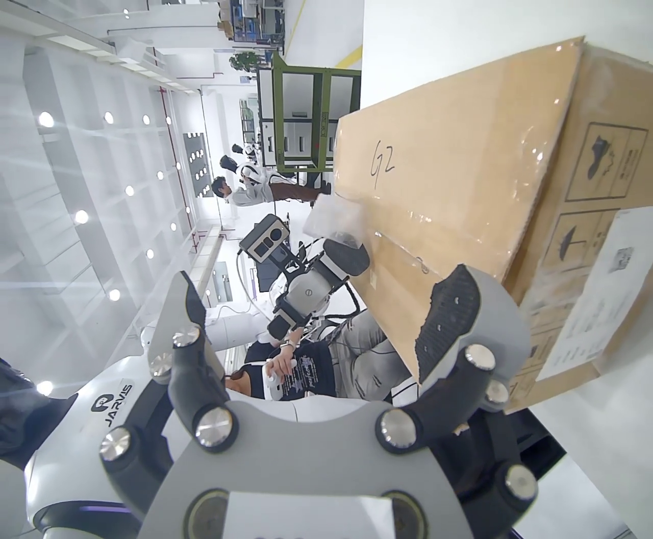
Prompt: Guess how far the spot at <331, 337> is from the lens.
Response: roughly 1.20 m

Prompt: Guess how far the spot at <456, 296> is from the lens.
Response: roughly 0.08 m

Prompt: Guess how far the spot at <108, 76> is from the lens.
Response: roughly 4.39 m

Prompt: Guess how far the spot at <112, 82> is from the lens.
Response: roughly 4.49 m

